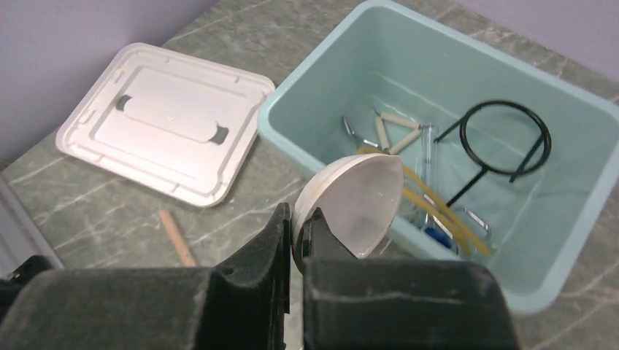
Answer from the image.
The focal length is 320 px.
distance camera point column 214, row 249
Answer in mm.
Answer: Approx. 408 millimetres
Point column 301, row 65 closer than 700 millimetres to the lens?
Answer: Yes
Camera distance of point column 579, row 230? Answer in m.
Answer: Approx. 0.242 metres
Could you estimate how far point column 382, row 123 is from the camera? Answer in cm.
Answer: Approx. 44.1 centimetres
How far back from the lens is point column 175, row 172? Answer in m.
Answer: Approx. 0.450 metres
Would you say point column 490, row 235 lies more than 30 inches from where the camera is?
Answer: No
